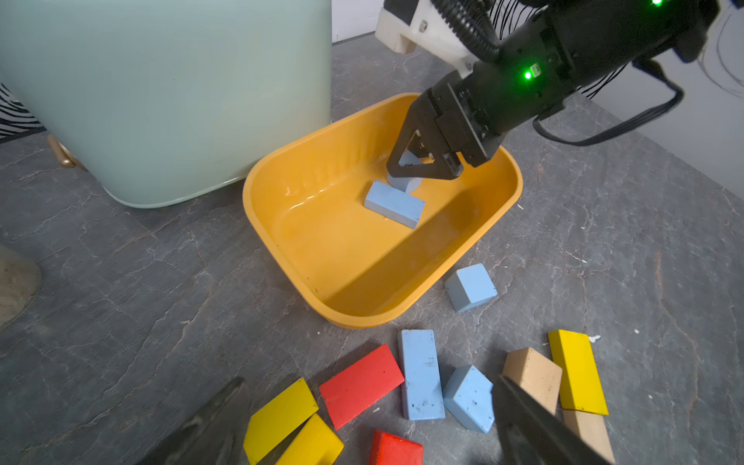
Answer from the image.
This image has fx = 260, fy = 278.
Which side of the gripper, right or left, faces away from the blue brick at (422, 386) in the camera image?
left
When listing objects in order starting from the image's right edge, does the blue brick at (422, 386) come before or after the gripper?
before
